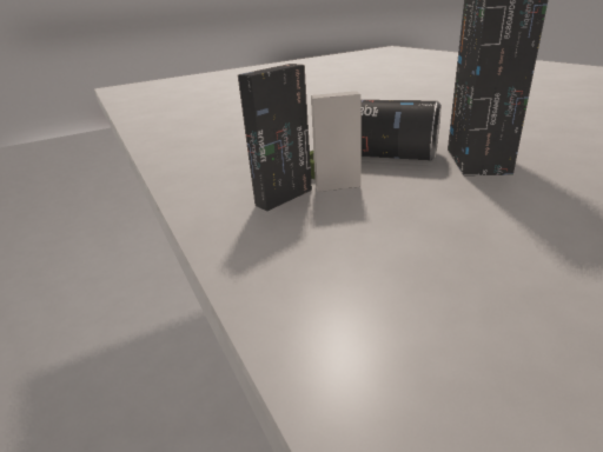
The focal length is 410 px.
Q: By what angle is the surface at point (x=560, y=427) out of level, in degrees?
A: 0
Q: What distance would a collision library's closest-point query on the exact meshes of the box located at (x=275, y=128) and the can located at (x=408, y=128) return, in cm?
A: 7
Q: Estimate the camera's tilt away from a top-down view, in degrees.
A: 61
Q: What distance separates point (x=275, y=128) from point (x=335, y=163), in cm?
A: 8
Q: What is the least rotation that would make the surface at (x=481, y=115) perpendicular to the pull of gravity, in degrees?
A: 90
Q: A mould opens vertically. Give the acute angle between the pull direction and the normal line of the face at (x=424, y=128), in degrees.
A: 70
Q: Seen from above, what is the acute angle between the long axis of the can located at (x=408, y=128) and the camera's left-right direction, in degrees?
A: 20
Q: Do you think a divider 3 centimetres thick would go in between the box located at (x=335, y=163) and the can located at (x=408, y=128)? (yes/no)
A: Yes.
